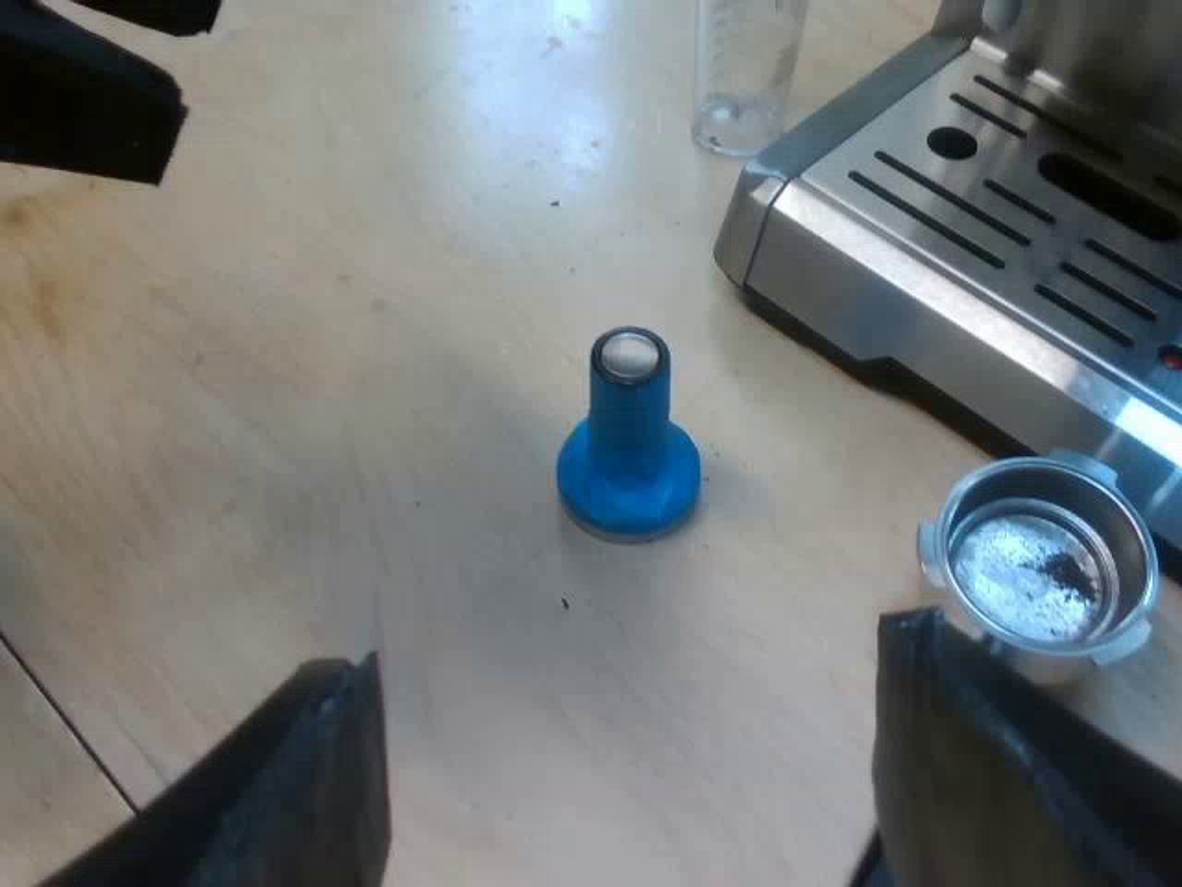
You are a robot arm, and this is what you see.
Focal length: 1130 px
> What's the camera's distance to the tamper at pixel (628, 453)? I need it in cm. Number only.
36.7
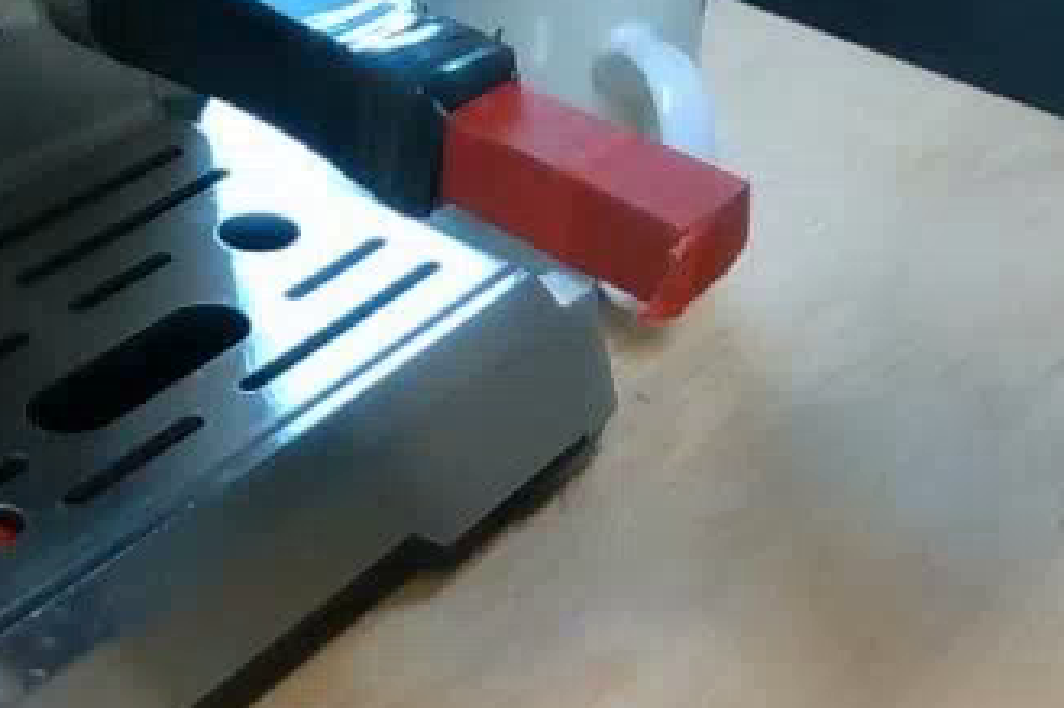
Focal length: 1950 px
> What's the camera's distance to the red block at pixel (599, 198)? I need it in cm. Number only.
29.2
